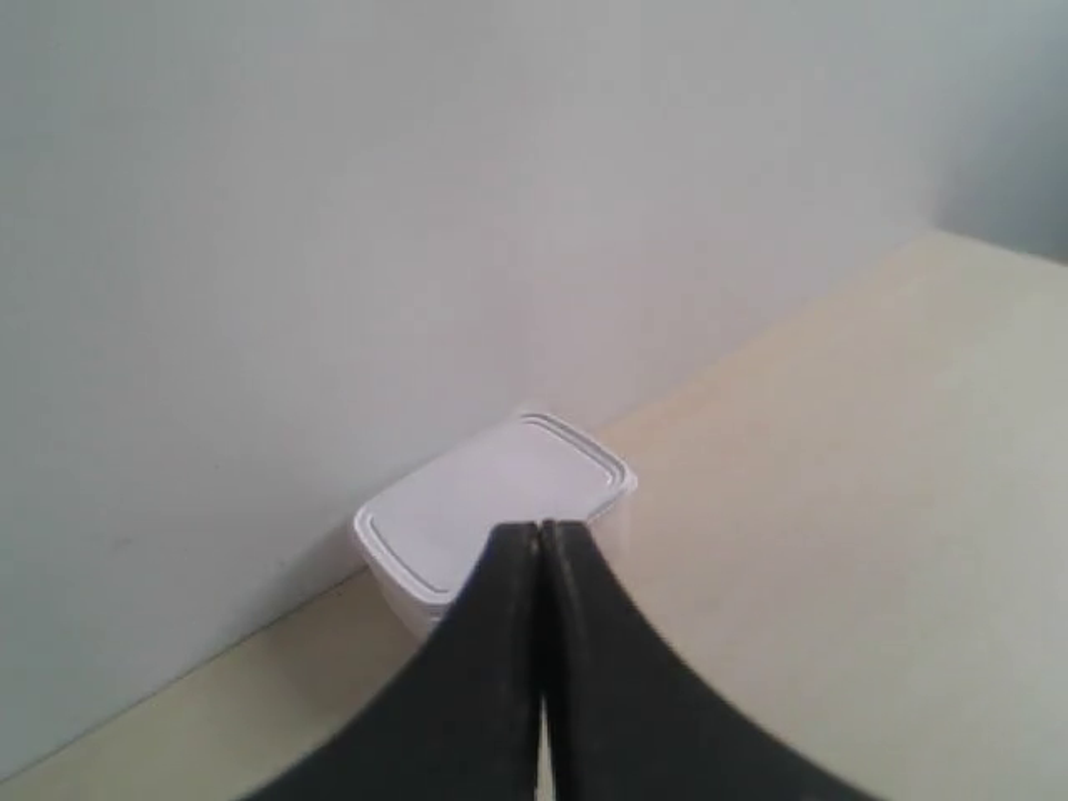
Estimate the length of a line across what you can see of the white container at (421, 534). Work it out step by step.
Actual span ≈ 19.0 cm
Edges: (372, 571), (622, 464)
Span in the image = √((622 - 372)² + (571 - 464)²) = 272 px
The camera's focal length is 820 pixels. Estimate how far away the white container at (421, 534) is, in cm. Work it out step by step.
Depth = focal length · actual span / span in the image = 820 · 19.0 / 272 = 57.3 cm
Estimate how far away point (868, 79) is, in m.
0.735
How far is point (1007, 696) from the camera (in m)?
0.479
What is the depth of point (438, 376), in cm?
59.0
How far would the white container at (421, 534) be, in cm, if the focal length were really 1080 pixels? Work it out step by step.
Depth = focal length · actual span / span in the image = 1080 · 19.0 / 272 = 75.4 cm
